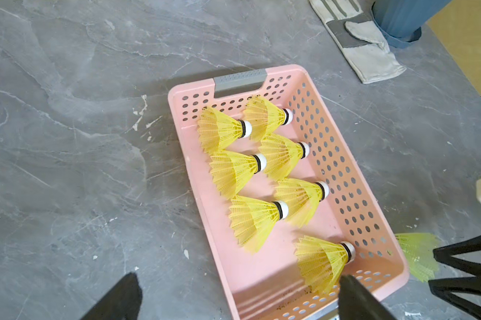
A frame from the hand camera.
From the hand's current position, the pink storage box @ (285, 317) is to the right.
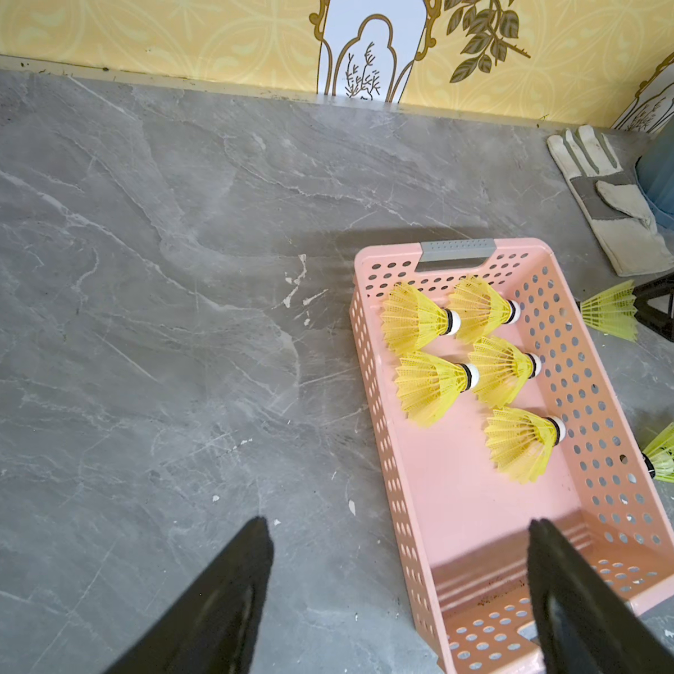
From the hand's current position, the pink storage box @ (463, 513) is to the right.
